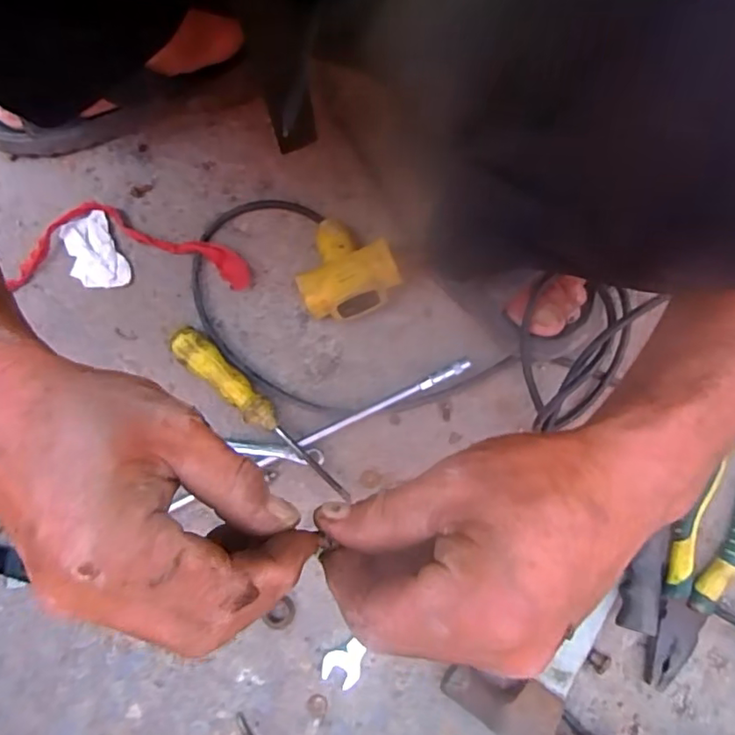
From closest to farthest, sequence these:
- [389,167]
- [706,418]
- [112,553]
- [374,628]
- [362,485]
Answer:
1. [112,553]
2. [374,628]
3. [706,418]
4. [362,485]
5. [389,167]

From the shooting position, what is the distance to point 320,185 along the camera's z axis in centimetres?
54.7

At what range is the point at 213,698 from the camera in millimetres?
428

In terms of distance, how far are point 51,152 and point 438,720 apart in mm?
609

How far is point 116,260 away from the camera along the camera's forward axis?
523mm

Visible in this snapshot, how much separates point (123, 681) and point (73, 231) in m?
0.394

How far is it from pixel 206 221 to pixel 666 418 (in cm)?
44.2

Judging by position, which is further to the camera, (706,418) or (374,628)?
(706,418)

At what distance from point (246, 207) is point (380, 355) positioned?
0.192m

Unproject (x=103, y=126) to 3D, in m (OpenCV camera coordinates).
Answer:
(-0.256, -0.234, 0.554)

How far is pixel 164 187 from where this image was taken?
0.548m

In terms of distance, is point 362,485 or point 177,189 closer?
point 362,485

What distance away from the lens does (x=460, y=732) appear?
421 mm

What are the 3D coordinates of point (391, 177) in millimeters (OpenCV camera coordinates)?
(22, -178, 542)

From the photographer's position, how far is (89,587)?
17.4cm

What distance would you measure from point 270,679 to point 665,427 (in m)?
0.358

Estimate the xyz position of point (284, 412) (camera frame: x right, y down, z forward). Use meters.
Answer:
(-0.071, 0.039, 0.486)

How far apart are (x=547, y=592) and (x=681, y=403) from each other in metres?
0.090

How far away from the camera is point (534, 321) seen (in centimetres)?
47.5

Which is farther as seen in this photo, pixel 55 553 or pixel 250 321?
pixel 250 321

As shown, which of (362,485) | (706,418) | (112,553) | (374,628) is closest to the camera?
(112,553)

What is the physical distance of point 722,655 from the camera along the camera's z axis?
43.9 centimetres

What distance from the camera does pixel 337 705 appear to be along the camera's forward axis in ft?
1.397
